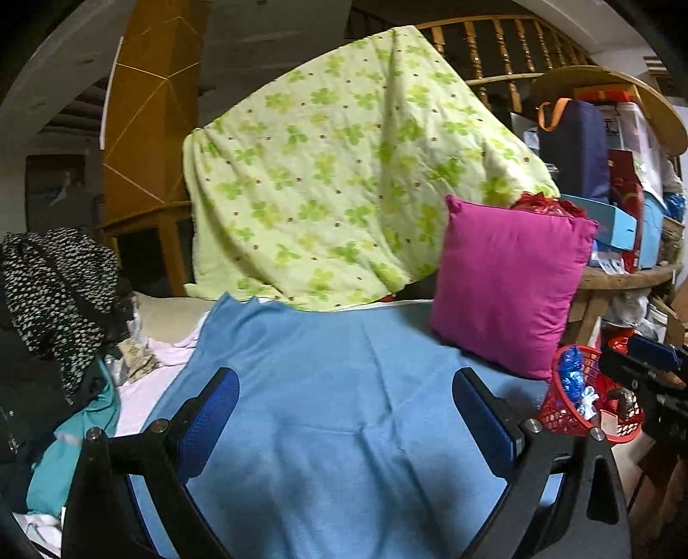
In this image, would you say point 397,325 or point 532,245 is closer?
point 532,245

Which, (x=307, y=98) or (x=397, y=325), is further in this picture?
(x=307, y=98)

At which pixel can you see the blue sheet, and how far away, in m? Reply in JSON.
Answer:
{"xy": [327, 387], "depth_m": 0.539}

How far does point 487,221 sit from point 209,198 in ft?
3.307

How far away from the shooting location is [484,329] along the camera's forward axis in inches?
20.59

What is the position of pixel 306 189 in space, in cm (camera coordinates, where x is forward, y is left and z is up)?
(104.1, 15.6, 44.5)

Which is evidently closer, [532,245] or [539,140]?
[532,245]

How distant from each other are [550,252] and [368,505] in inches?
21.12

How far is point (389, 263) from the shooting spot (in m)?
1.051

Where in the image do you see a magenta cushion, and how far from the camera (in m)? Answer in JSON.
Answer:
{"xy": [512, 288], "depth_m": 0.460}

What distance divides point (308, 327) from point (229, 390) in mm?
690

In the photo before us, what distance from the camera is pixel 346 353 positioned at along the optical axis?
65.5 cm

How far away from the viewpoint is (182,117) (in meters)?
0.836

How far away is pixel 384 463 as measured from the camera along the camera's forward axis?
34.9 centimetres

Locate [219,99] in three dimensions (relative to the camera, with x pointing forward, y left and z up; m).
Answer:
(2.766, 1.822, 2.885)

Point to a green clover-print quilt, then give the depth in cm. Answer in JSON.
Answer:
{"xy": [344, 172], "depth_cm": 103.8}

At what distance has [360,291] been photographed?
1.017 metres

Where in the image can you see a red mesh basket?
[572, 413]

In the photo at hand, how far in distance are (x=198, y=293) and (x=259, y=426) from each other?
65.8 centimetres

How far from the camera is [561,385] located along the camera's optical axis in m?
0.279

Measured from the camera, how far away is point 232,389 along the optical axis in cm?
10.9
